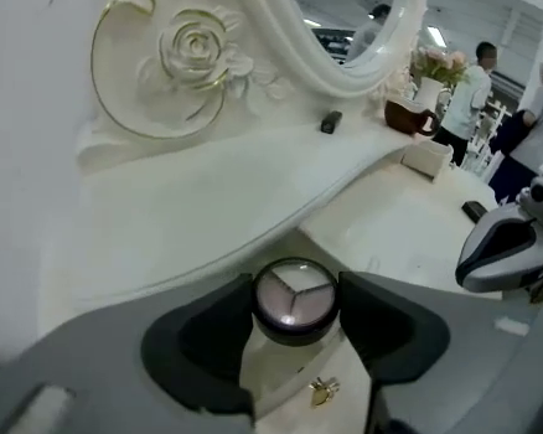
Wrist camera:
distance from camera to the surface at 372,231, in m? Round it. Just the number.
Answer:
0.25
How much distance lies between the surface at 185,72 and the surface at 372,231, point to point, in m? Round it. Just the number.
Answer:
0.29
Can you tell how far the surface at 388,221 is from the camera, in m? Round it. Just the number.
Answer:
0.26
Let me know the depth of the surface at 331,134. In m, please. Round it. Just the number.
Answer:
0.26
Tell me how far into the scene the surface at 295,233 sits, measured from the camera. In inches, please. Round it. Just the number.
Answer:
7
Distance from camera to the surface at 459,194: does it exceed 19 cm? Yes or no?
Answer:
Yes
